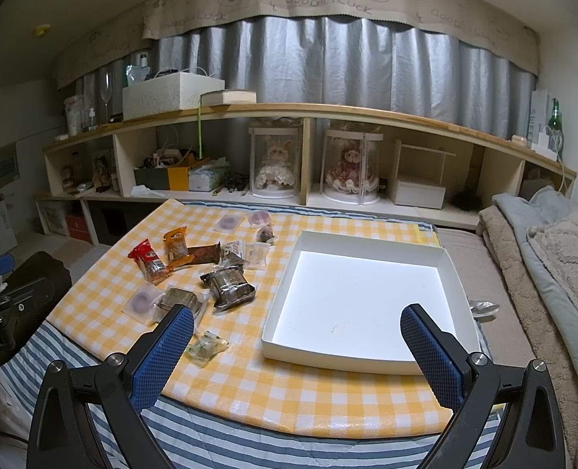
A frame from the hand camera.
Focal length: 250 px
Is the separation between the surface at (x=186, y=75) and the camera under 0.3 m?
No.
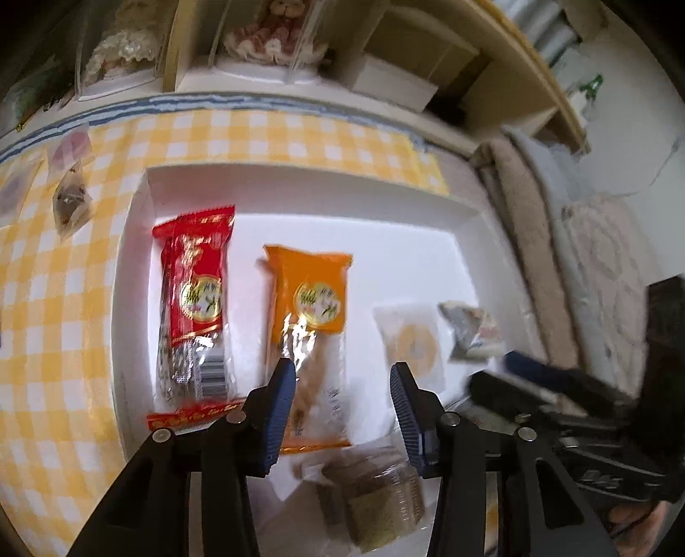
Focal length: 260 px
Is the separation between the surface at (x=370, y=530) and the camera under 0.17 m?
Yes.
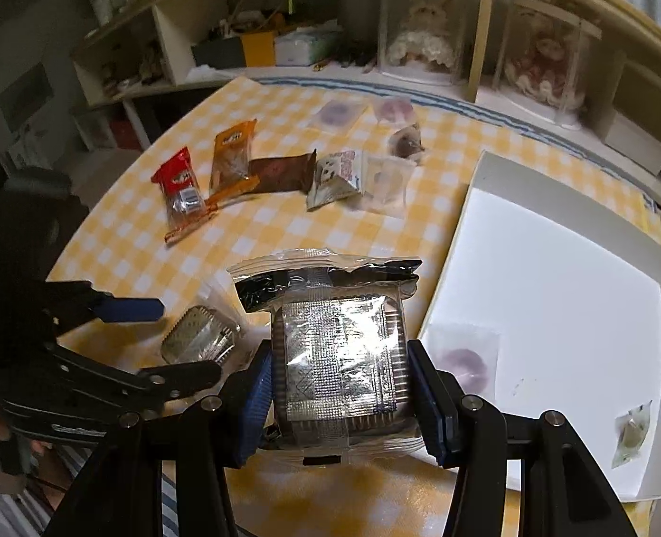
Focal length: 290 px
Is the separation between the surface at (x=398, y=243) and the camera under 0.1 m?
No.
